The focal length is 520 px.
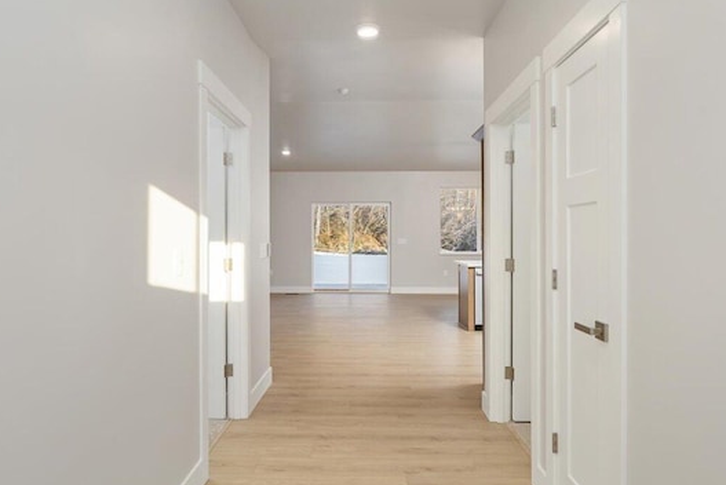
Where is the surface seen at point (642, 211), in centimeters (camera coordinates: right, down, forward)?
(83, -9, 156)

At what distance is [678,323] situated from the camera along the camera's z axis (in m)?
1.38

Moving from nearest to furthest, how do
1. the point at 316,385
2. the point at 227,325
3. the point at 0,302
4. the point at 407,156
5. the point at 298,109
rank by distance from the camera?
the point at 0,302 < the point at 227,325 < the point at 316,385 < the point at 298,109 < the point at 407,156

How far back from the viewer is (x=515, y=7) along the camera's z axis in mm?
2906

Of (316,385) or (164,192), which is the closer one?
(164,192)

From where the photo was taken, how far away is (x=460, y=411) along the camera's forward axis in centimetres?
371

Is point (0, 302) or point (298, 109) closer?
point (0, 302)

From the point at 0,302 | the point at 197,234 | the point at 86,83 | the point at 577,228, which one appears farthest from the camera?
the point at 197,234

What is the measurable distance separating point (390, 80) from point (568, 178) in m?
3.35

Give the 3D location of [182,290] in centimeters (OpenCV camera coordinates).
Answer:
(-80, 21, 230)

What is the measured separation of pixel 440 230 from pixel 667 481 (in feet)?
32.8

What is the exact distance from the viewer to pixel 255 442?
10.2 feet

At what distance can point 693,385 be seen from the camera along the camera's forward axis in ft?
4.34

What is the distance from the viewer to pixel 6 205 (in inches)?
46.1

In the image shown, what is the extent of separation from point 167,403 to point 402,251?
933 centimetres

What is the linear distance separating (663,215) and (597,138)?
0.54m

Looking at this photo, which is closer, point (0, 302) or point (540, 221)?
point (0, 302)

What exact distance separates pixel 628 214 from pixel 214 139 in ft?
8.53

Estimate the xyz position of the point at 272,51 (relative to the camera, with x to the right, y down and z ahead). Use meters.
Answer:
(-0.72, -1.51, 4.10)

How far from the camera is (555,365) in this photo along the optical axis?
7.61 feet

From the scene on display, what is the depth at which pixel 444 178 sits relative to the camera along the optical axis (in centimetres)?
1130

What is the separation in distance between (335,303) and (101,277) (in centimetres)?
804

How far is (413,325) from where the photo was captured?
7.28m
